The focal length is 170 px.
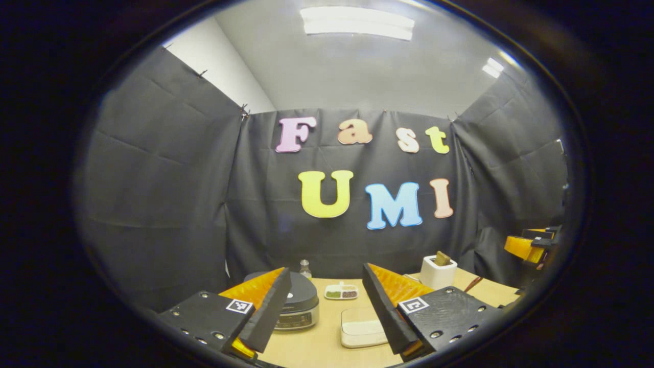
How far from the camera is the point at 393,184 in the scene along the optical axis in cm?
101.0

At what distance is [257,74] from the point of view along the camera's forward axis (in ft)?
7.004

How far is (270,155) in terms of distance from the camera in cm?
116.3

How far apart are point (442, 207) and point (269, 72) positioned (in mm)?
3284

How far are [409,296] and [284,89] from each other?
134.51 inches

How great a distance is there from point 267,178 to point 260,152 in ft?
0.871

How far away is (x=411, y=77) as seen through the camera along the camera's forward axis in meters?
1.814

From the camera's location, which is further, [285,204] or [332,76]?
[332,76]

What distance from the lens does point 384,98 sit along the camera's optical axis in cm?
244.5

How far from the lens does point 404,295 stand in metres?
0.083

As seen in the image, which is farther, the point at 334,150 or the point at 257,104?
the point at 257,104

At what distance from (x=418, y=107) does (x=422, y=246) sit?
2.829 meters

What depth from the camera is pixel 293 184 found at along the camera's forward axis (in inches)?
42.21

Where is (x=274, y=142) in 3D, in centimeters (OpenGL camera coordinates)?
(-41.8, 38.6, -119.7)

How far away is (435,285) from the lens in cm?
51.9

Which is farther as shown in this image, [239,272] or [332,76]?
[332,76]

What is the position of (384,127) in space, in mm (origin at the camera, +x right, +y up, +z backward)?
(449, 521, -1152)
